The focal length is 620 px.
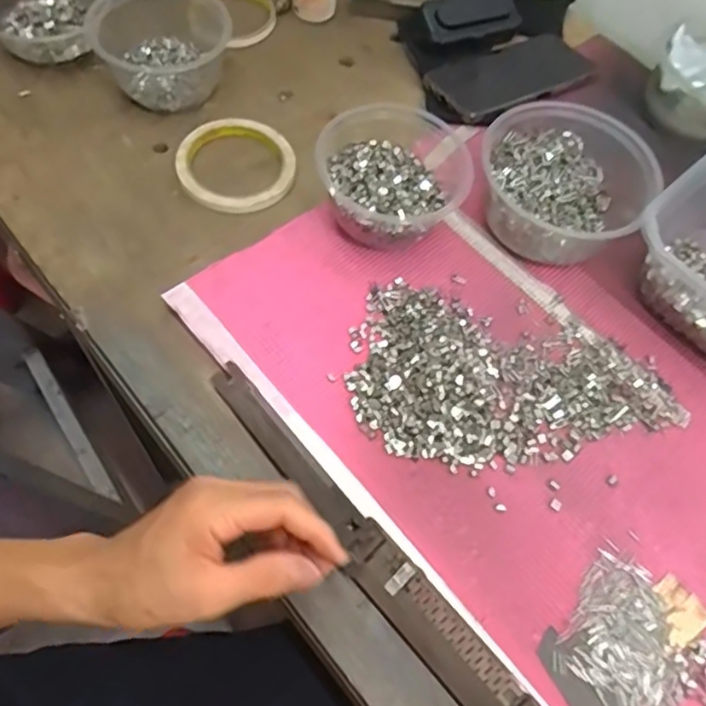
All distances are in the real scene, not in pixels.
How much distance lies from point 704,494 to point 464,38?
468 mm

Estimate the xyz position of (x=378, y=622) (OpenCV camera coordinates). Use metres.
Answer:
(0.015, 0.165, 0.381)

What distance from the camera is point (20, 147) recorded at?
51.8 centimetres

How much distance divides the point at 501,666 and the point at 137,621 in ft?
0.66

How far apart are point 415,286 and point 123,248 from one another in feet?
0.74

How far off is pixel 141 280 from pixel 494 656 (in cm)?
35.1

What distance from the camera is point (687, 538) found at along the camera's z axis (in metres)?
0.41

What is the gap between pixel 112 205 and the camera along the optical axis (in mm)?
497

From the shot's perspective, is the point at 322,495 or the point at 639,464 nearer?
the point at 322,495

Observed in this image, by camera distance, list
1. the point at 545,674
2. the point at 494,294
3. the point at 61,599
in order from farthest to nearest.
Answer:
the point at 494,294 → the point at 545,674 → the point at 61,599

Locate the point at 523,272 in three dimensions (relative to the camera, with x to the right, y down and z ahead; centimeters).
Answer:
(13.7, -6.5, 50.0)

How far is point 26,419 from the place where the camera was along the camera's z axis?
109.3 cm

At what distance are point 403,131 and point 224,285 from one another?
0.21 meters

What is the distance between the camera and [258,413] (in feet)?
1.36

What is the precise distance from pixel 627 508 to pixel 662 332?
0.496 ft

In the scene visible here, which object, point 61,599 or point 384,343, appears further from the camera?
point 384,343

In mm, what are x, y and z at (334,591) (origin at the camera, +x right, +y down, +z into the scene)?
(-11, 146, 384)

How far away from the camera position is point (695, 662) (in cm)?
37.6

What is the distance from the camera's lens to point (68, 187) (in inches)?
19.65

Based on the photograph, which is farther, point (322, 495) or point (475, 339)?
point (475, 339)

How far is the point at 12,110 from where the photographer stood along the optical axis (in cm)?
53.1

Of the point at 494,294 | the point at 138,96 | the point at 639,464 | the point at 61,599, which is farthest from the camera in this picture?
the point at 138,96

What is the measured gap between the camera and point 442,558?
0.40 metres
